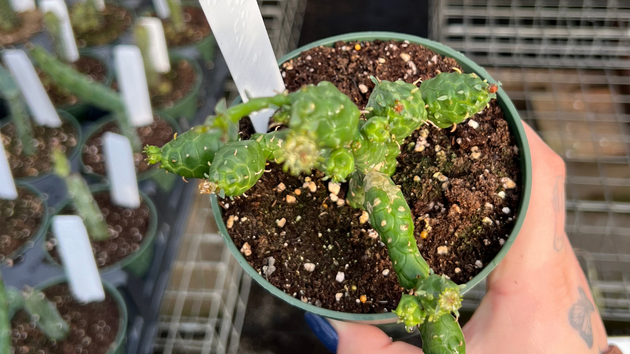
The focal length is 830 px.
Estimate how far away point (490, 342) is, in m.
0.342
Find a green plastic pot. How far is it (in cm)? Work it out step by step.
Position in the image: (512, 125)
Edges: (284, 299), (493, 80)
Apparent span = √((493 − 284)² + (299 − 80)²) = 303 px
Actual span ≈ 11.5 cm
Depth = focal length × actual span ÷ apparent span = 830 × 11.5 ÷ 303 = 31.5 cm
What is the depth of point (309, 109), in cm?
23.1
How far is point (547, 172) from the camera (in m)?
0.354
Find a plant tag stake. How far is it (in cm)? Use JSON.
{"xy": [232, 4], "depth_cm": 27.4}
